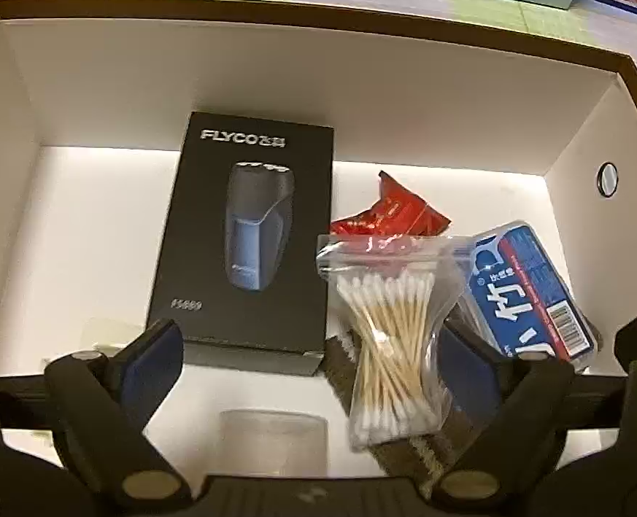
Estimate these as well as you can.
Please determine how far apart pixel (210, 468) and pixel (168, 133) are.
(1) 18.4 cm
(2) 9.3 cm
(1)
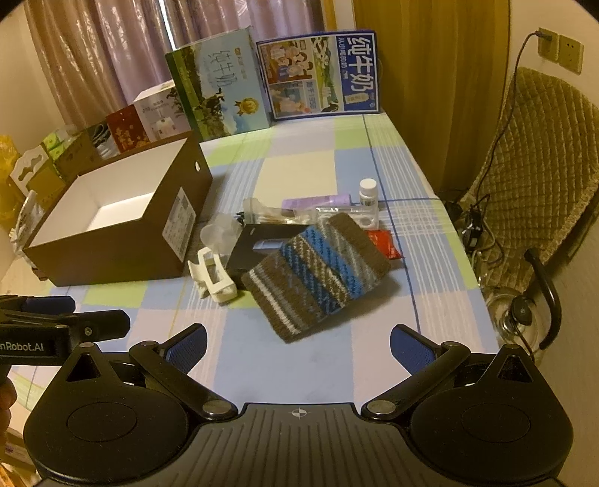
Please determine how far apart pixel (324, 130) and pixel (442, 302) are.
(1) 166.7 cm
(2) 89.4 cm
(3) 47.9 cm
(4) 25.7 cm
(3)
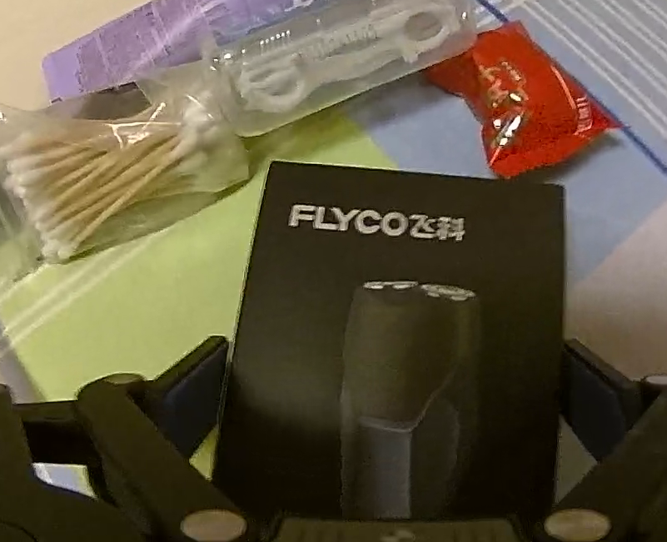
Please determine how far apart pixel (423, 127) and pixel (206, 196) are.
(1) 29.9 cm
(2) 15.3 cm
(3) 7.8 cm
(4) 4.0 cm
(3)
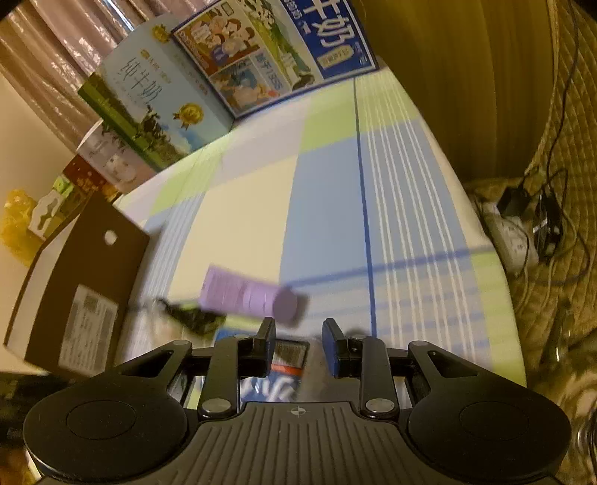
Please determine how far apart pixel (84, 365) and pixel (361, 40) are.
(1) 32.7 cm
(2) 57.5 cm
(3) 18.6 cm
(2)
